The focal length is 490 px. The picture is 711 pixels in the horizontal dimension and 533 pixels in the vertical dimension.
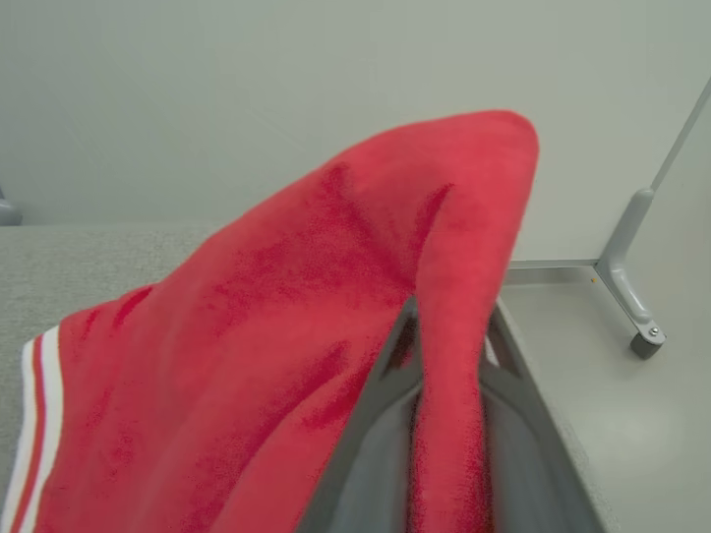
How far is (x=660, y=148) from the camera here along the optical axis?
2.450 feet

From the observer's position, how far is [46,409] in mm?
194

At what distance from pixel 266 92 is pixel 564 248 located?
1.938 ft

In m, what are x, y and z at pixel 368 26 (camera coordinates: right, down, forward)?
(0.016, -0.279, 0.570)

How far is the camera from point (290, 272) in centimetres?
13.6

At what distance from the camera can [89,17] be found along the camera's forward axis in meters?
0.53

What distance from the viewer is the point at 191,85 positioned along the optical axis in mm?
589

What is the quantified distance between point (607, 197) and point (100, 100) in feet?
2.49

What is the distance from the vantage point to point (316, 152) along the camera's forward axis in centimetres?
66.1

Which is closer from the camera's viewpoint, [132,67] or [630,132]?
[132,67]

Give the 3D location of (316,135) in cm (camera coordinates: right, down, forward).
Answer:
(-4.9, -17.0, 64.8)

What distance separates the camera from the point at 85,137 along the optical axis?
0.61 m

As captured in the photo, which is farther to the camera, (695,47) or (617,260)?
(617,260)

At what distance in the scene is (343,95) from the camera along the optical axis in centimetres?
61.9

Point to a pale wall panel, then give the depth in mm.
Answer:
[244,33], 560 mm

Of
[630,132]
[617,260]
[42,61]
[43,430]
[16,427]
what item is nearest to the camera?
[43,430]

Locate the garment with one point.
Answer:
(274, 359)

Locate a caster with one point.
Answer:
(646, 344)

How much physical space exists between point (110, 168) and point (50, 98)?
96 millimetres

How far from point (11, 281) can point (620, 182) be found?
2.702ft
